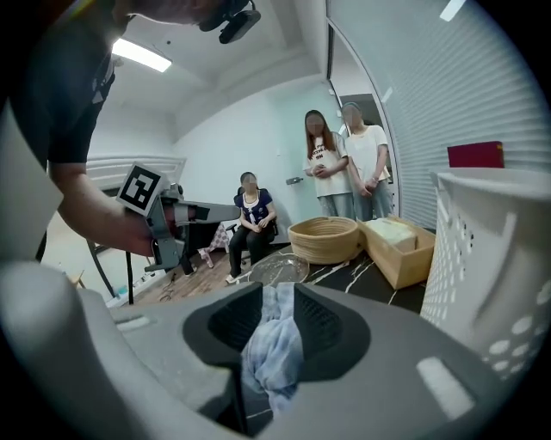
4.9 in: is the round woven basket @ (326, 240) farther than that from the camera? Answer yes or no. Yes.
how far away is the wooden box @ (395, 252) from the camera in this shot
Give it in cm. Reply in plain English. The wooden box @ (395, 252) lies at roughly 18.0 cm from the camera.
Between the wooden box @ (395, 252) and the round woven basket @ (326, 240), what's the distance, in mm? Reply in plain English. A string stretched from the wooden box @ (395, 252) to the round woven basket @ (326, 240) would measure 148 mm.
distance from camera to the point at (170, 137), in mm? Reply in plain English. Along the camera's viewing axis, the point at (170, 137) is 2208 mm out.
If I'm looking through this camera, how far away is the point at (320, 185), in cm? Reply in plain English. The point at (320, 185) is at a depth of 128.7 cm.
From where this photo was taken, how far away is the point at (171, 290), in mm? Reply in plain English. The camera is separated from the point at (171, 290) by 1454 mm.
